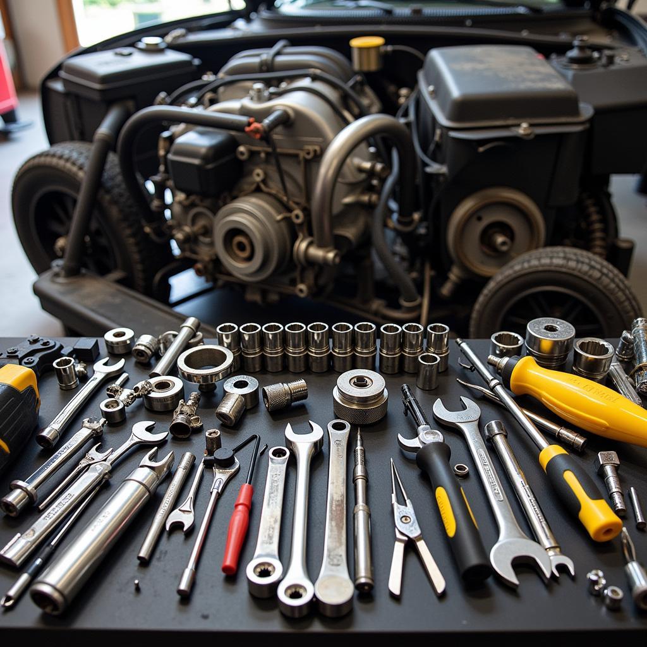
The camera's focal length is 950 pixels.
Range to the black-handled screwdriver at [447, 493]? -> Roughly 76.7 cm from the viewpoint.
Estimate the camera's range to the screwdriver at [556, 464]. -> Close to 78.8 cm.
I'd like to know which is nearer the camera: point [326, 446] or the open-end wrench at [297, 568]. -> Pretty sure it's the open-end wrench at [297, 568].
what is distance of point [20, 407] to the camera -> 82.9 cm, roughly.
